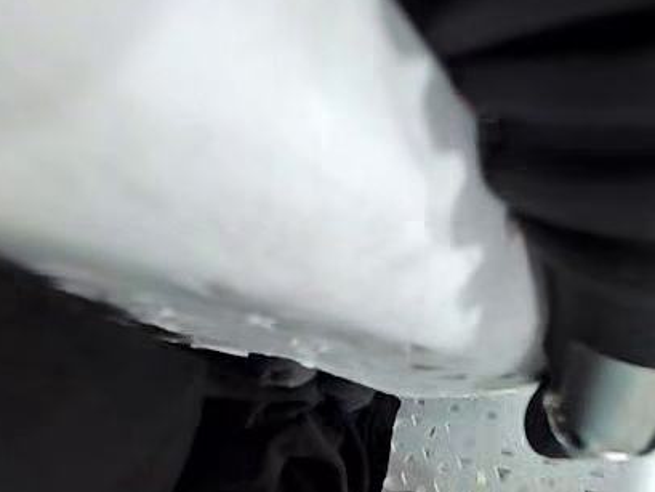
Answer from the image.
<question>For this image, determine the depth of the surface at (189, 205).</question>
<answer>about 6.4cm</answer>
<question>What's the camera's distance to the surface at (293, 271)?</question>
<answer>about 7.0cm</answer>
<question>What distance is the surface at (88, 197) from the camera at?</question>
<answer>about 6.3cm</answer>
